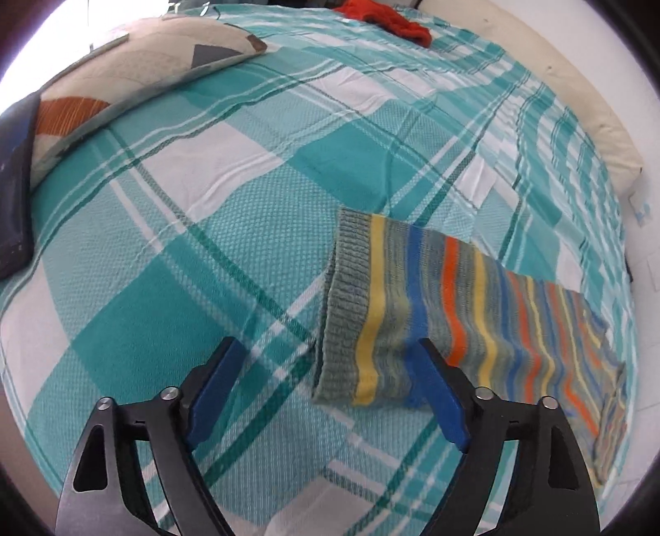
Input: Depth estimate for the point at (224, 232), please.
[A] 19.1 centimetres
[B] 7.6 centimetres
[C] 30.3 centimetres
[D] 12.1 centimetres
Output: D
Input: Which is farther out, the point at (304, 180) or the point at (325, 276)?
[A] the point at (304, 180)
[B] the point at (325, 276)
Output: A
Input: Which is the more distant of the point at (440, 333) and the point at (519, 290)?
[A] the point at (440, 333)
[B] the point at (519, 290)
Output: B
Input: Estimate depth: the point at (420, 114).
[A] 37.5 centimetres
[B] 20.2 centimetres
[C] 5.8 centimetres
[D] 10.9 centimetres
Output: B
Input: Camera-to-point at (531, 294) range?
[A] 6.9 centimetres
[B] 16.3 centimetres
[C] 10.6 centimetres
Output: B
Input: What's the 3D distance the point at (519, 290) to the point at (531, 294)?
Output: 2.2 centimetres.
